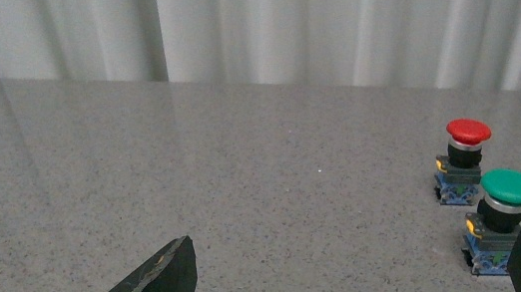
I need the approach-axis distance from the fingertips to the red-capped push-button at 468,132. Give it in cm.
Answer: 23.3 cm
Relative to the gripper, how far over to the left or right is the red-capped push-button at 468,132? Give it in cm.
Answer: right: 12.8 cm
Is the green-capped push-button at 511,186 located at the right of the gripper, in this picture? (yes/no)
Answer: yes
Distance from the jaw tips to the green-capped push-button at 511,186 along the approach axis? Give it in cm.
Answer: 14.7 cm
